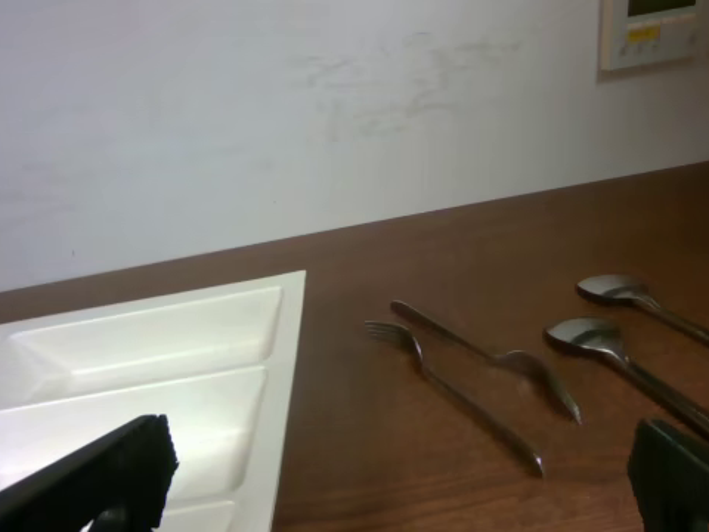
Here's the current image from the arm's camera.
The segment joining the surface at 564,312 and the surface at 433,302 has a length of 115mm.
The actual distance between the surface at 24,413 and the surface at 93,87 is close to 355mm.
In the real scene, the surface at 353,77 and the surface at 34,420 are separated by 430mm, point to point.
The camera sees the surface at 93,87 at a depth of 537mm.
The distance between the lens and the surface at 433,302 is 438mm.
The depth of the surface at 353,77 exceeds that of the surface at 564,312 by 150mm.
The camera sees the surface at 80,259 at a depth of 628mm.
